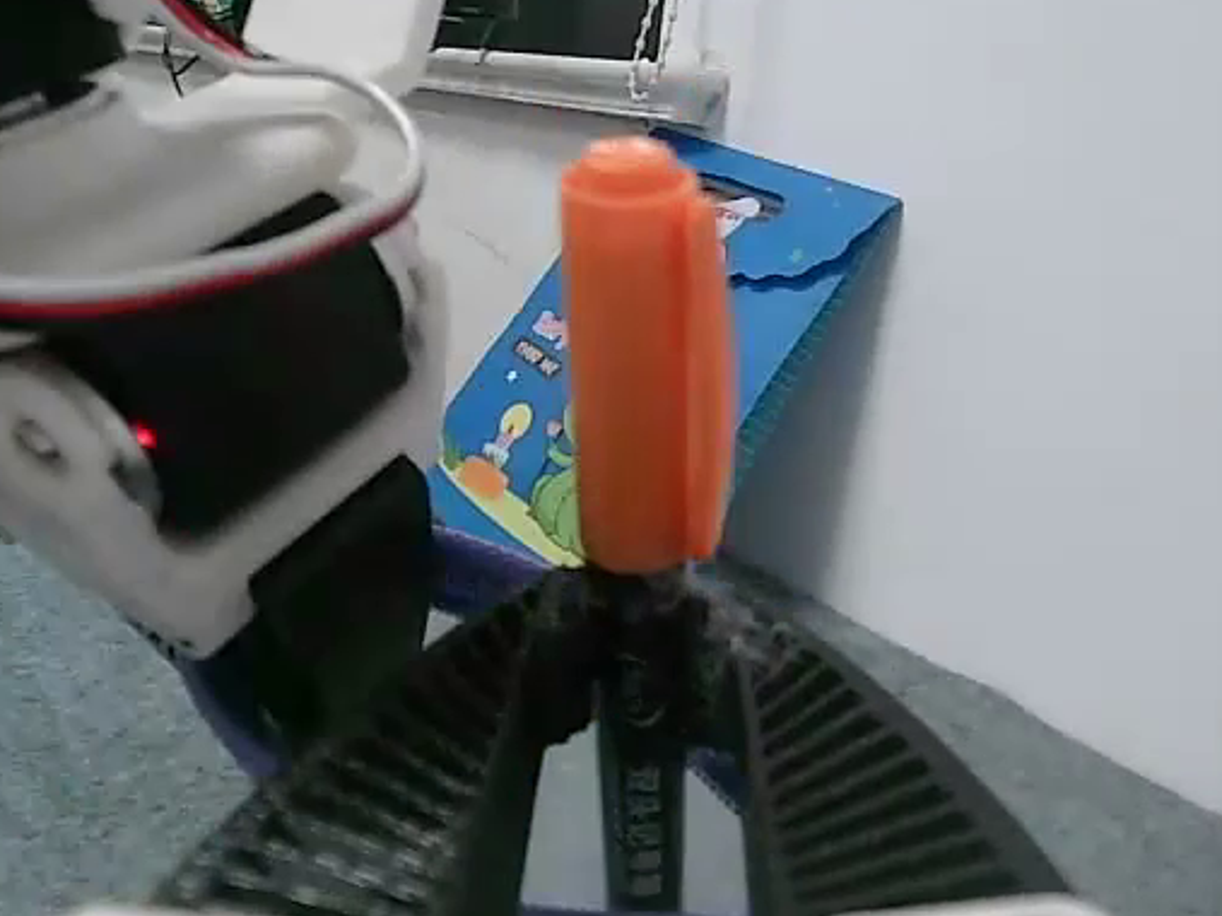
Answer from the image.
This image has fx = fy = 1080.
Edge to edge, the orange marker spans 2 cm.
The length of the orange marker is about 5 cm.
